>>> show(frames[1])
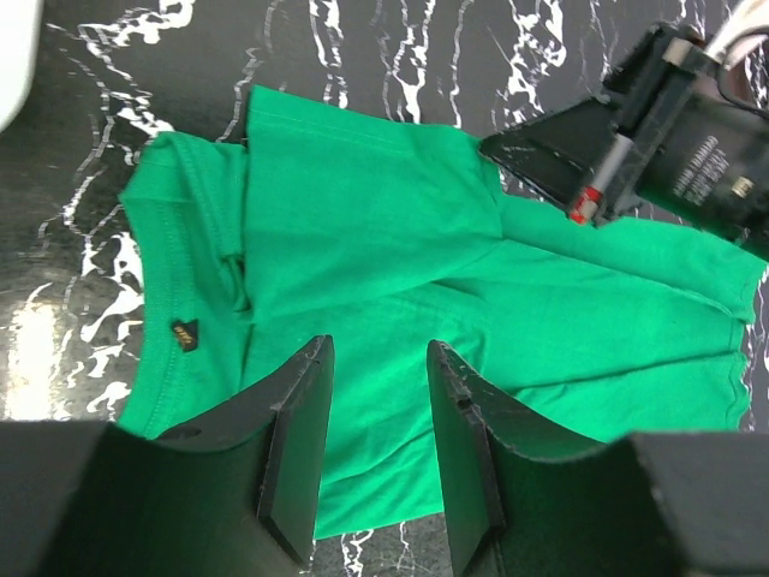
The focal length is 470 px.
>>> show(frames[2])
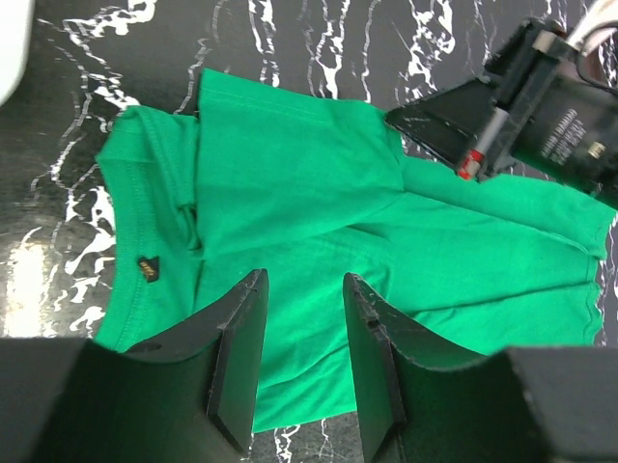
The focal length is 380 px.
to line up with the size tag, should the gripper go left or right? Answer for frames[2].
left
